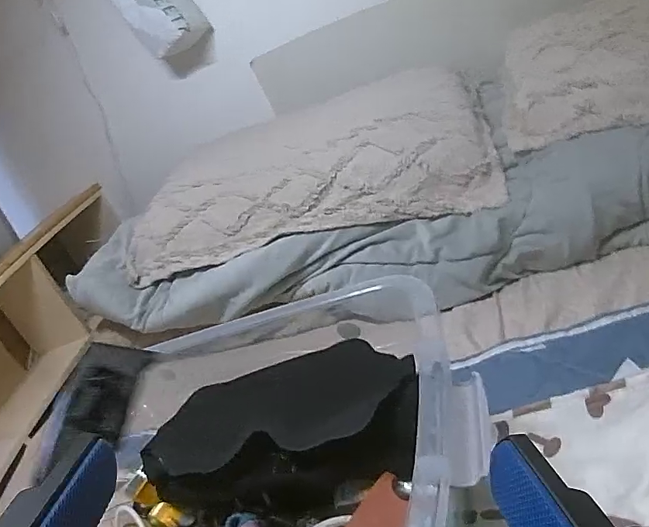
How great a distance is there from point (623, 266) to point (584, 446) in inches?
11.86

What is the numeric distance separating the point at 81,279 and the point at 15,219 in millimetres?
698

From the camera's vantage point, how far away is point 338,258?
0.714 metres

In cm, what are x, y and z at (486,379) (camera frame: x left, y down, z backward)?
(-17.7, 12.3, -48.8)

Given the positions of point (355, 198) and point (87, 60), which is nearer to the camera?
point (355, 198)

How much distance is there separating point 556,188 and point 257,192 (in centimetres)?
47.7

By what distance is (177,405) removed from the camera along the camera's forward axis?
1.570ft

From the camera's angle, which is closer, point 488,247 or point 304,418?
point 304,418

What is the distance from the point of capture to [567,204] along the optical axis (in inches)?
23.20

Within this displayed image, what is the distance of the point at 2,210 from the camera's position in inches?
48.41

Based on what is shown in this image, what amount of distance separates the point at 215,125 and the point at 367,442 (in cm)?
99.0

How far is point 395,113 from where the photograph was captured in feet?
2.398

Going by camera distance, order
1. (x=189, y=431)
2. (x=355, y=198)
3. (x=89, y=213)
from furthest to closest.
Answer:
(x=89, y=213) → (x=355, y=198) → (x=189, y=431)

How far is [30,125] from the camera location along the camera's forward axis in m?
1.172

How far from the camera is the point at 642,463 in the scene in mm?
316

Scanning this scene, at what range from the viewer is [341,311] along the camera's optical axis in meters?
0.391

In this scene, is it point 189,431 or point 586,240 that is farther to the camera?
point 586,240

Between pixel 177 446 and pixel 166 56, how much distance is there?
98.6 centimetres

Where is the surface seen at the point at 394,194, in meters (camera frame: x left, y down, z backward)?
(-0.101, -0.100, -0.688)

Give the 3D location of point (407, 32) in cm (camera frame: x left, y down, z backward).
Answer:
(-18.4, -51.0, -95.7)

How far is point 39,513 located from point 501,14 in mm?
1113

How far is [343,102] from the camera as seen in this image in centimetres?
86.0

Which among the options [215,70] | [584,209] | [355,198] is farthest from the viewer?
[215,70]
